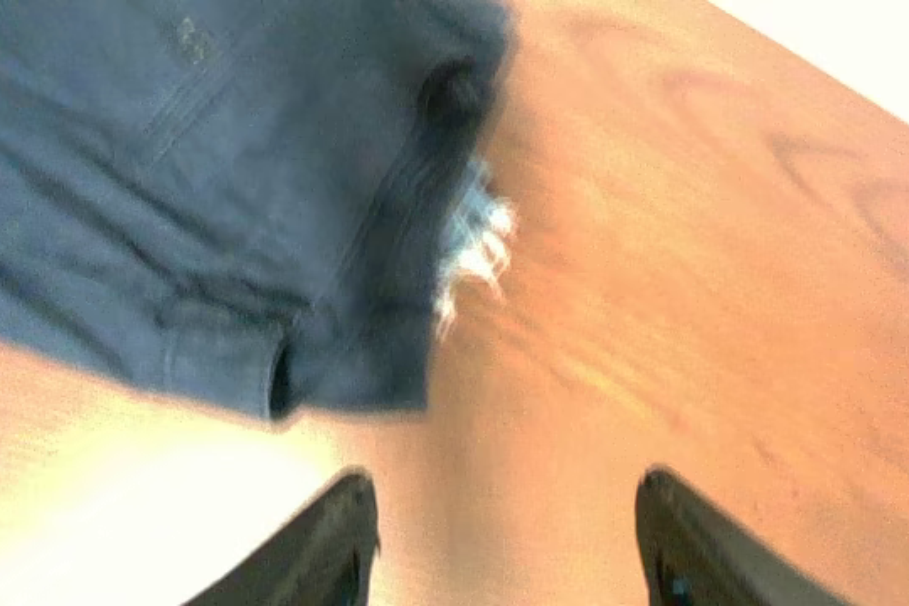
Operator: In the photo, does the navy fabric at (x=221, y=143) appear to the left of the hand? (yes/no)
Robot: yes
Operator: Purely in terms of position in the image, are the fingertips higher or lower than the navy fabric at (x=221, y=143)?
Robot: lower
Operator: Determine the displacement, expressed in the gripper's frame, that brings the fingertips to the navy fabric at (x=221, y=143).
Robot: left 13.7 centimeters, up 2.6 centimeters, forward 19.6 centimeters
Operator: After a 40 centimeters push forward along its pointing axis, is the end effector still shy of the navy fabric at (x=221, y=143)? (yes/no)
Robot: no
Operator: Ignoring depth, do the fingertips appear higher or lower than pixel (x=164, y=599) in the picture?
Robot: higher
